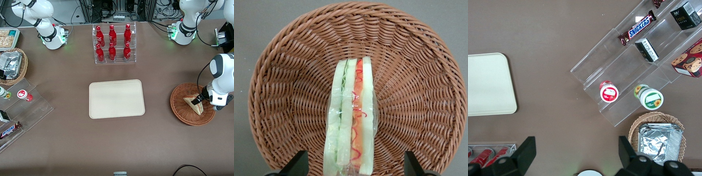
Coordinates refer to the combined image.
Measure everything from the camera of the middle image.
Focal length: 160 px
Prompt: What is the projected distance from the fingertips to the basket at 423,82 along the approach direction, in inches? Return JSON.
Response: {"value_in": 4.0}

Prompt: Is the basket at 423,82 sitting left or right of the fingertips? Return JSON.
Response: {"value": "right"}

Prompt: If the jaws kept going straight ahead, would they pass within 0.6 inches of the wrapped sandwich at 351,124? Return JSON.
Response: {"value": false}

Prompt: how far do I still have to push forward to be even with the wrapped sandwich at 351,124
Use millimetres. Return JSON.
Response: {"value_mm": 10}

